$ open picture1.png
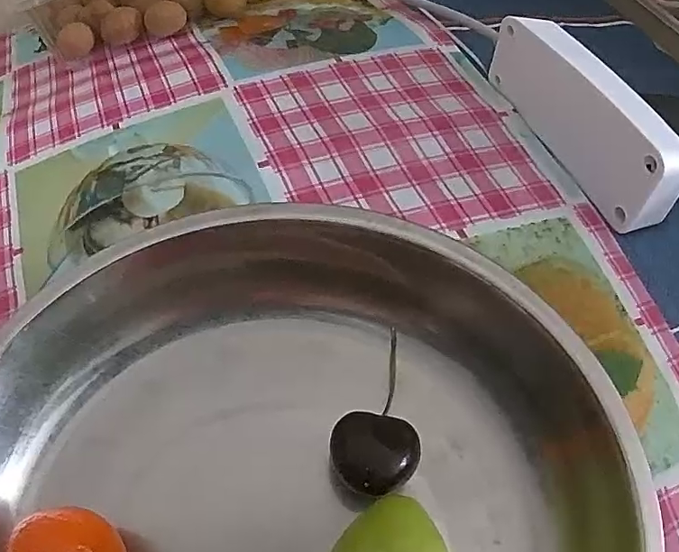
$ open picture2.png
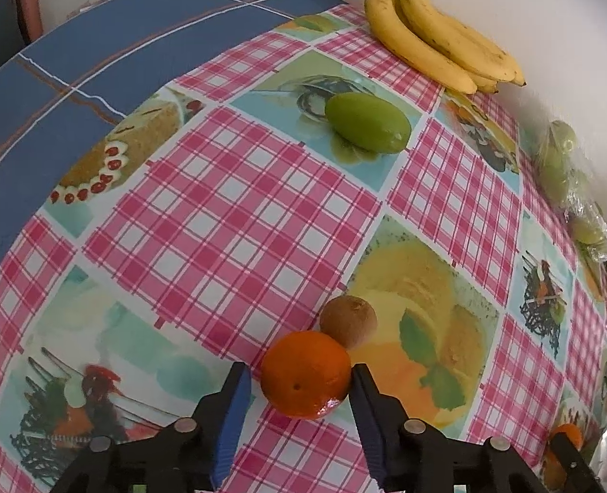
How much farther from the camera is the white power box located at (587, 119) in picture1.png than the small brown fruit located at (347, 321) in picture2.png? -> 0.113 meters
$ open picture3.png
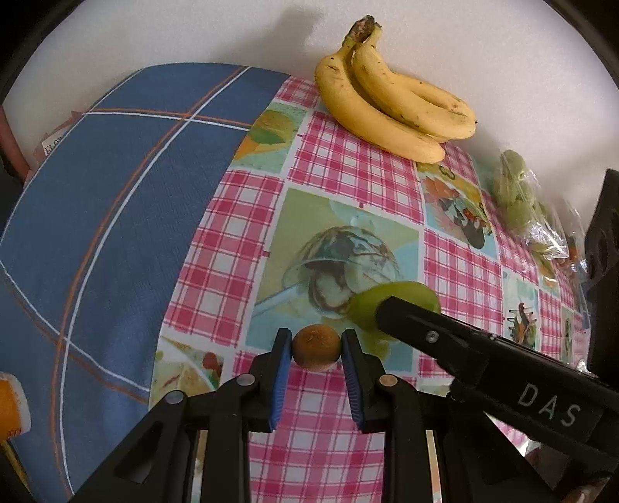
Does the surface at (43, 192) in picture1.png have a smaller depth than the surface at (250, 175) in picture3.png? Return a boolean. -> false
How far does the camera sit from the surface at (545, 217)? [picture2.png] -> 0.242 meters
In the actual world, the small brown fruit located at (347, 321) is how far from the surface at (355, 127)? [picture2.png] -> 0.119 meters
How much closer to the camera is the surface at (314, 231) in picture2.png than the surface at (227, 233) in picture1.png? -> 0.032 meters
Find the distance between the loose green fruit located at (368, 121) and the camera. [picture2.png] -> 0.168 meters
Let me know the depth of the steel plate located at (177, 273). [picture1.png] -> 0.188 meters
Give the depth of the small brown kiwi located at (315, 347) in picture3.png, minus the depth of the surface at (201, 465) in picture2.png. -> 0.055 meters
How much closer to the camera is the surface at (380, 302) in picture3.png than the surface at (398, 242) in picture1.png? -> 0.064 meters
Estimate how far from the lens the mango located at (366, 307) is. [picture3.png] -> 0.130 meters
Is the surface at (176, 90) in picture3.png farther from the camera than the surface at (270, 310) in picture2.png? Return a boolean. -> true
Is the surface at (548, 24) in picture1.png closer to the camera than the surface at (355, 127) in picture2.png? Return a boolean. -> false
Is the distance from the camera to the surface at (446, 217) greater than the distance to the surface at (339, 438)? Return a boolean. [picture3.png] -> true
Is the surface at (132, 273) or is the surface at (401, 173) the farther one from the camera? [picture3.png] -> the surface at (401, 173)
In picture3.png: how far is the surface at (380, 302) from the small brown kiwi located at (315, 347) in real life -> 0.041 meters
